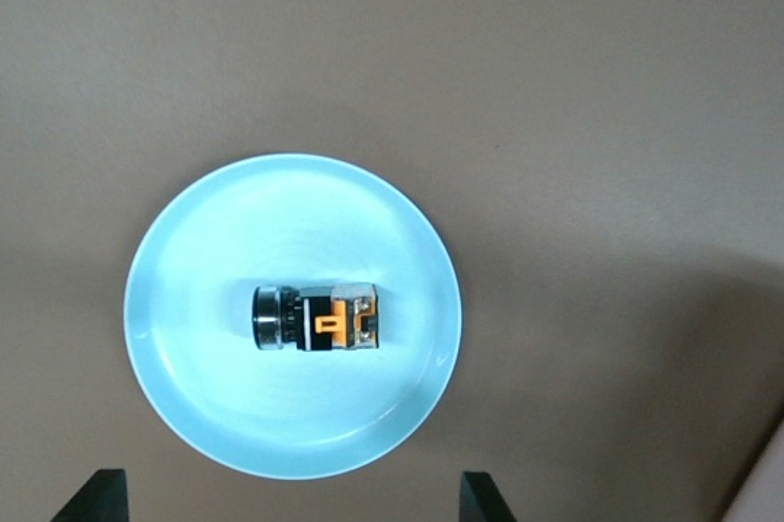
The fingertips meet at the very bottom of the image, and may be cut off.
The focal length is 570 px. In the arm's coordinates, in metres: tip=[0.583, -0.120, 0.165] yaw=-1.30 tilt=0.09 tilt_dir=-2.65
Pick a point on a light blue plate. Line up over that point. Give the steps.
Light blue plate: pixel (271, 218)
Spot straight below the gripper: (305, 344)
Gap right in the picture ≈ -0.017 m
Gap up in the picture ≈ 0.074 m
Picture right, in the arm's axes = (cos(yaw), sin(yaw)) = (cos(-1.30), sin(-1.30)) = (0.267, -0.964)
Picture up, in the arm's axes = (-sin(yaw), cos(yaw)) = (0.964, 0.267)
Move = gap right × picture right + gap up × picture up = -0.017 × (0.267, -0.964) + 0.074 × (0.964, 0.267) = (0.067, 0.036) m
Target = tip + move = (0.583, -0.120) + (0.067, 0.036) = (0.650, -0.084) m
Distance to move = √(0.067² + 0.036²) = 0.076 m
Already lined up (within 0.02 m)? 0.076 ≥ 0.02, so no
